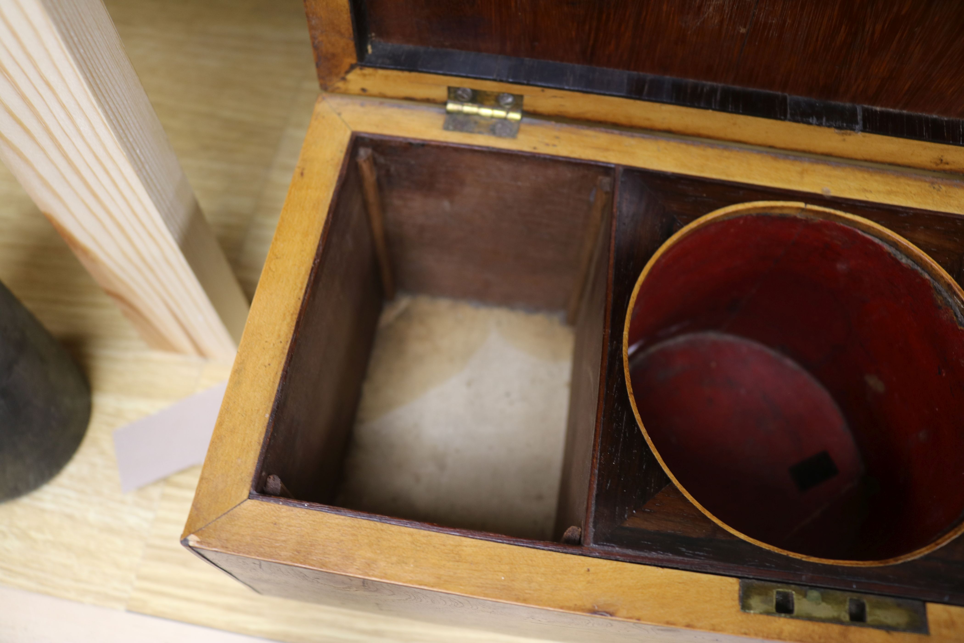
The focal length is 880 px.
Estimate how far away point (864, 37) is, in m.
0.260
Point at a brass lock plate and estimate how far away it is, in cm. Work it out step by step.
Position in the image: (832, 606)
Edge pixels: (739, 595), (926, 618)
Size in the image = √((926 − 739)² + (618 − 595)²) = 188 px
Physical size ≈ 5.0 cm
Depth = focal length × physical size / size in the image = 880 × 5.0 / 188 = 23.4 cm
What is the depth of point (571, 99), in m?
0.283
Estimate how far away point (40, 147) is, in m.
0.255
